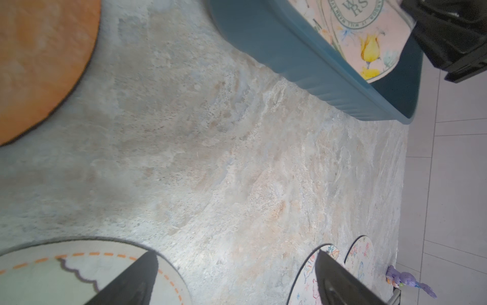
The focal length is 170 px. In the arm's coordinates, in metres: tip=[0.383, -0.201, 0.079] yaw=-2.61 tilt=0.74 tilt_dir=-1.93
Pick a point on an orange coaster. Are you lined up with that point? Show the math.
Orange coaster: at (39, 66)
Going straight down, the gripper lands at: (195, 217)
Error right in the picture: about -0.087 m
Error up in the picture: about 0.096 m
Picture right, in the arm's axes = (cos(yaw), sin(yaw)) = (cos(-2.61), sin(-2.61)) = (-0.862, -0.507)
Picture up, in the arm's axes = (-sin(yaw), cos(yaw)) = (0.507, -0.862)
Move = error right * picture right + error up * picture up = -0.087 * (-0.862, -0.507) + 0.096 * (0.507, -0.862) = (0.124, -0.039) m
Goal = tip + move = (0.383, -0.201) + (0.124, -0.039) = (0.507, -0.240) m
Distance to move = sqrt(0.124^2 + (-0.039)^2) = 0.130 m
Lined up (within 0.02 m)? 0.130 >= 0.02, so no
